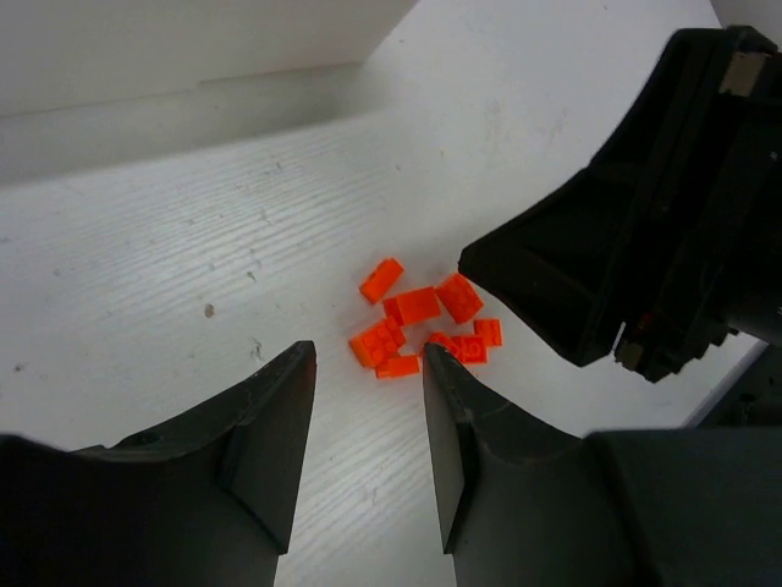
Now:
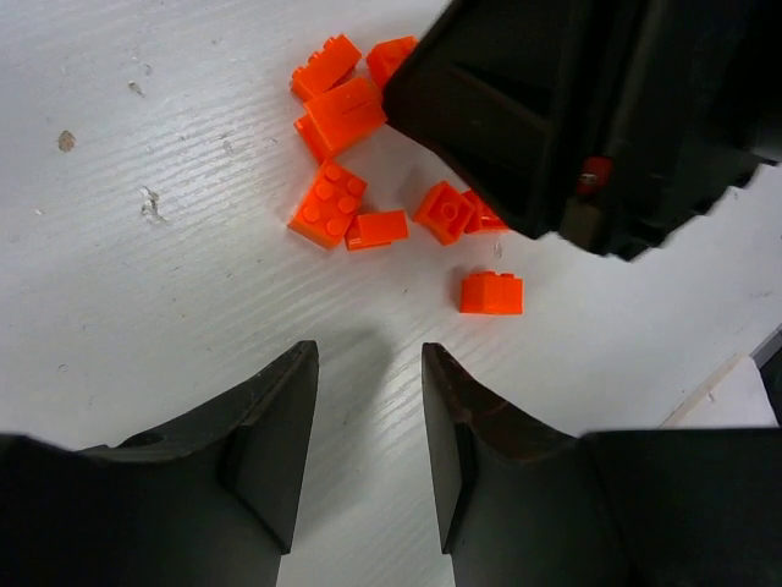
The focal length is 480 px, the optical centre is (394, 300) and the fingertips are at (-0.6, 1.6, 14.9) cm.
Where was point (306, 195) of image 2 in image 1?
[370, 329]
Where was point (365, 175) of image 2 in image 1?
[407, 337]
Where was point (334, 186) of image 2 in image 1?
[388, 333]
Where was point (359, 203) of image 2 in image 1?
[397, 350]
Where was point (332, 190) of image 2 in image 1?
[386, 334]
